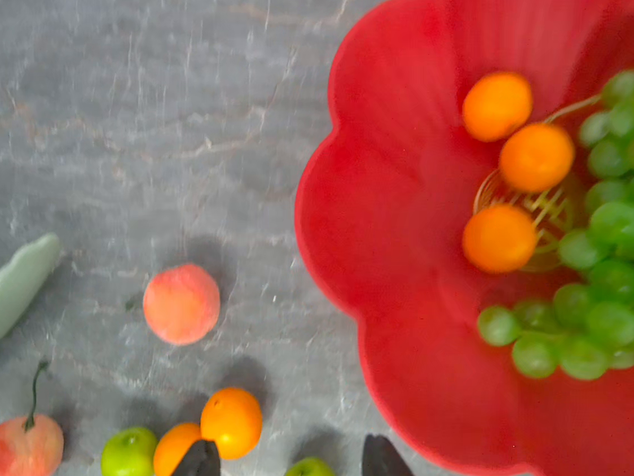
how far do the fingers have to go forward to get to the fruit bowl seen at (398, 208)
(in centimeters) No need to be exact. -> 14 centimeters
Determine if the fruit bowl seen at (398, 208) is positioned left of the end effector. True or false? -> false
